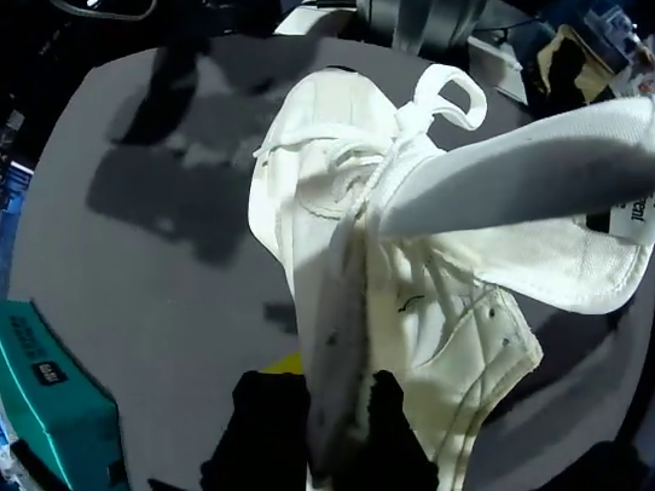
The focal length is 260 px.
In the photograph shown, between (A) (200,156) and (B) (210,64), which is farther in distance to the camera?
(B) (210,64)

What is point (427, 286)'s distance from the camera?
0.191m

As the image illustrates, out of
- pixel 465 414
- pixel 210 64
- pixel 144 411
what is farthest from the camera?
pixel 210 64

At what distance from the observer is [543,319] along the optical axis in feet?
0.705

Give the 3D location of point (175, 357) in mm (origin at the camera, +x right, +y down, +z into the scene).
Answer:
(-170, 123, 229)

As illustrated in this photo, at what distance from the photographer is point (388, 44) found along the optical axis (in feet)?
1.737

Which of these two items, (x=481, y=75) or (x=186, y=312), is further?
(x=481, y=75)

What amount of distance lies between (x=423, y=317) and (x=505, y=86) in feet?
2.617

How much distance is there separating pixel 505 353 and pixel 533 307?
9.2 centimetres

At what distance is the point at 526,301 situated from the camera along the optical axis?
22.0 cm

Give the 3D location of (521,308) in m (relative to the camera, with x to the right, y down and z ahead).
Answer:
(0.217, 0.069, 0.219)

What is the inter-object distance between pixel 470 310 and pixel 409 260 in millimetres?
73

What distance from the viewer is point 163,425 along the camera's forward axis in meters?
0.213

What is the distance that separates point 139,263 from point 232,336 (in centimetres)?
15.3

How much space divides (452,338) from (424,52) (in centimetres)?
70.2

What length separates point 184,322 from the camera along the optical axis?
0.774 feet

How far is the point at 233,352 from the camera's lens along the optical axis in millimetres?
229

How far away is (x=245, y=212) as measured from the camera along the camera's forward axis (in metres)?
0.253

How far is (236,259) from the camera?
9.65 inches

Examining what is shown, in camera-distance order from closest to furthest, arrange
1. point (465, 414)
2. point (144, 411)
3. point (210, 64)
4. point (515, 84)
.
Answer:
point (465, 414)
point (144, 411)
point (210, 64)
point (515, 84)

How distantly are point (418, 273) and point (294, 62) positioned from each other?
0.321 m

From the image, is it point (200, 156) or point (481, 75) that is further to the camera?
point (481, 75)

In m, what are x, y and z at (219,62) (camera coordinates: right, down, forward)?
(-0.171, -0.293, 0.303)
